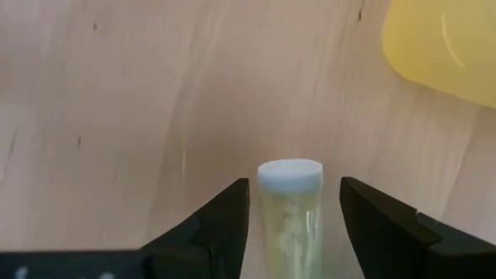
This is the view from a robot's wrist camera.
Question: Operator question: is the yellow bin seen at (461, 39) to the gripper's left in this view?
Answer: no

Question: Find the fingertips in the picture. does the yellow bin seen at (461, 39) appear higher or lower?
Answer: higher

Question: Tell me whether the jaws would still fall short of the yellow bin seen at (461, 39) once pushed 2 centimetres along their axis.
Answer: yes

